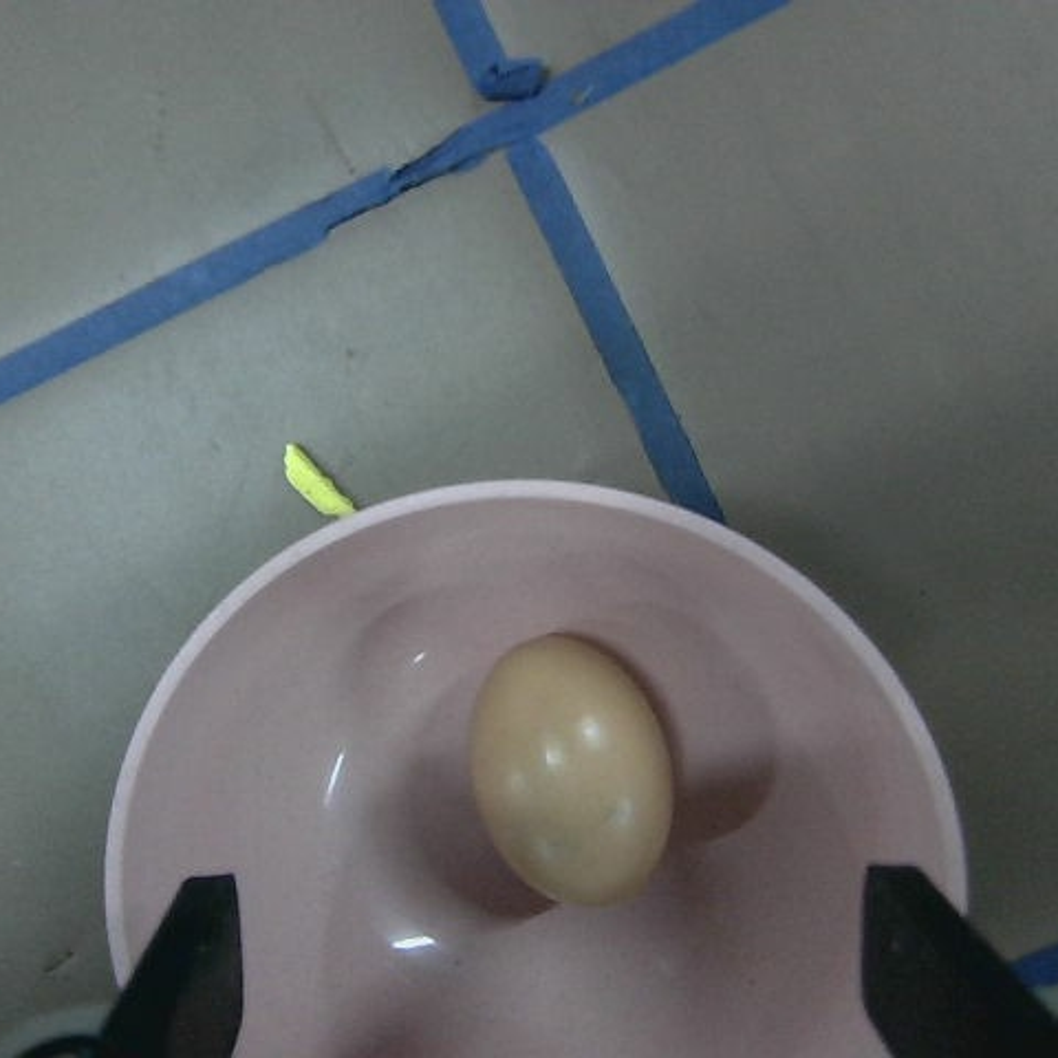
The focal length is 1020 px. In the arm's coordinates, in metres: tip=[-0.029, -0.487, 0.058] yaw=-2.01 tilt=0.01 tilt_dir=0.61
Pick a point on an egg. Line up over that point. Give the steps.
Egg: pixel (569, 750)
Where the gripper would land: (527, 794)
Offset right in the image ≈ 0.009 m
Offset up in the image ≈ 0.010 m
Image right, in the arm's axes = (cos(yaw), sin(yaw)) = (cos(-2.01), sin(-2.01)) = (-0.425, -0.905)
Image up, in the arm's axes = (-sin(yaw), cos(yaw)) = (0.905, -0.425)
Move = offset right × image right + offset up × image up = 0.009 × (-0.425, -0.905) + 0.010 × (0.905, -0.425) = (0.005, -0.012) m
New position = tip + move = (-0.029, -0.487) + (0.005, -0.012) = (-0.024, -0.499) m
Length of the move = √(0.005² + (-0.012)²) = 0.013 m
Already lined up (within 0.02 m)? 0.013 < 0.02, so yes
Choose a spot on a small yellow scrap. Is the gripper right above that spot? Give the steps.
Small yellow scrap: pixel (314, 486)
Where the gripper would land: (527, 794)
Offset right in the image ≈ -0.044 m
Offset up in the image ≈ 0.062 m
Image right, in the arm's axes = (cos(yaw), sin(yaw)) = (cos(-2.01), sin(-2.01)) = (-0.425, -0.905)
Image up, in the arm's axes = (-sin(yaw), cos(yaw)) = (0.905, -0.425)
Move = offset right × image right + offset up × image up = -0.044 × (-0.425, -0.905) + 0.062 × (0.905, -0.425) = (0.075, 0.013) m
New position = tip + move = (-0.029, -0.487) + (0.075, 0.013) = (0.046, -0.474) m
Length of the move = √(0.075² + 0.013²) = 0.076 m
Lined up (within 0.02 m)? 0.076 ≥ 0.02, so no
